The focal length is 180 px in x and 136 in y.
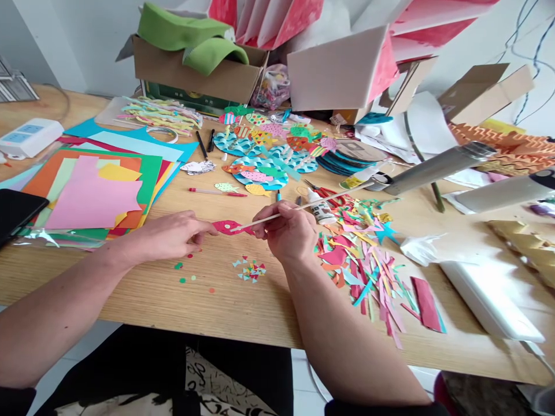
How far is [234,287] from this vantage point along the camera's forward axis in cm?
26.7

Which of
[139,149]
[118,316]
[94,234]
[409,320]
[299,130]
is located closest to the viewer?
[118,316]

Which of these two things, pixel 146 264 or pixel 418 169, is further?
pixel 418 169

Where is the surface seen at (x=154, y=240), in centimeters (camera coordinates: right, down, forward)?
(-13.1, 4.8, 16.8)

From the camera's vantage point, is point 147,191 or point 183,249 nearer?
point 183,249

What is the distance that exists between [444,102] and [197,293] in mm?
1286

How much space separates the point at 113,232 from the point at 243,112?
48.9 centimetres

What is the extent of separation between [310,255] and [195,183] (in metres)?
0.268

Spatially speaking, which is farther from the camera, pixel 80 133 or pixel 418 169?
pixel 418 169

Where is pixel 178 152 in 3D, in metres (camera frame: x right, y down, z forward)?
(-0.222, -0.173, 0.372)

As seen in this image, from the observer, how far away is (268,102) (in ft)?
2.062

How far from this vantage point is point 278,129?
48.5cm

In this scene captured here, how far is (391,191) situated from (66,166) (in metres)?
0.790

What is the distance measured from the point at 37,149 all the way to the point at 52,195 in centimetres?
15.7

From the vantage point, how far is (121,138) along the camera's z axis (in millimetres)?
324

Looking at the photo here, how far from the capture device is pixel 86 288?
0.415 feet

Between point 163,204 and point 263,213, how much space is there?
0.189 meters

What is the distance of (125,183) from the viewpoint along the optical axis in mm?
263

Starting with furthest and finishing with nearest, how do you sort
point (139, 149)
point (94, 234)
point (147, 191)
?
point (139, 149)
point (147, 191)
point (94, 234)

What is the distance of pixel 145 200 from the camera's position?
0.872 ft

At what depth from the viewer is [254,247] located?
32.7 cm

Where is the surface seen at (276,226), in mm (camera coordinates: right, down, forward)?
(-5, 37, 294)

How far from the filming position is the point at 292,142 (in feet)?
1.584
